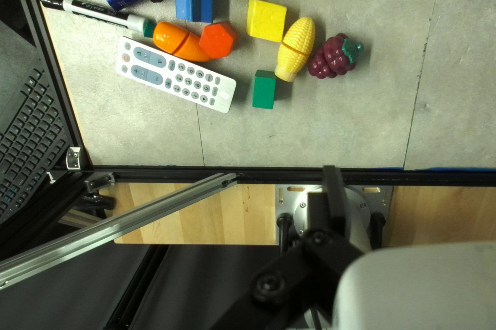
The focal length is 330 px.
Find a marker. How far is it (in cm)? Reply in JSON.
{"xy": [130, 21], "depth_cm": 39.6}
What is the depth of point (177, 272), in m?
1.078
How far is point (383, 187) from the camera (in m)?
0.521
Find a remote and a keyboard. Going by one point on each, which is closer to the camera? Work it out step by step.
Remote: at (150, 66), depth ≈ 41.7 cm
Keyboard: at (31, 130), depth ≈ 60.4 cm
Comparison: 41.7 < 60.4
Closer to the camera: remote
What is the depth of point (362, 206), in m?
0.533
